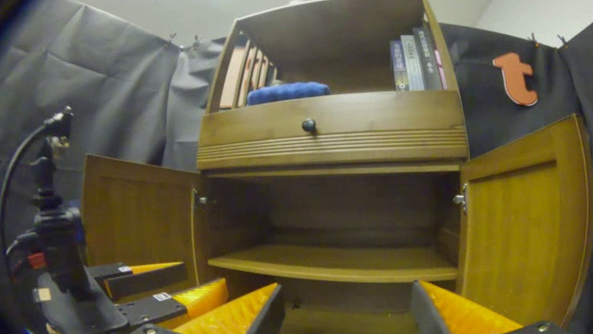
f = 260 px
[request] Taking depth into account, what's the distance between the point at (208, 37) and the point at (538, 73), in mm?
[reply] 1601 mm
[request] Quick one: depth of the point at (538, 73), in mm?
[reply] 617 mm
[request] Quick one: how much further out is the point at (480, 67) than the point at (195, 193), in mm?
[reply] 184 mm
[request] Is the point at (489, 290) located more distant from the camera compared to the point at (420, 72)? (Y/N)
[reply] N
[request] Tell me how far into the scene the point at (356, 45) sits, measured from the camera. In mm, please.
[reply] 792 mm
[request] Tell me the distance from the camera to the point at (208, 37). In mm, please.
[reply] 1110 mm
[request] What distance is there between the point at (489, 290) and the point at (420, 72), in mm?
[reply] 541 mm
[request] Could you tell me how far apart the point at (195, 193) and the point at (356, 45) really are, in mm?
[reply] 754 mm
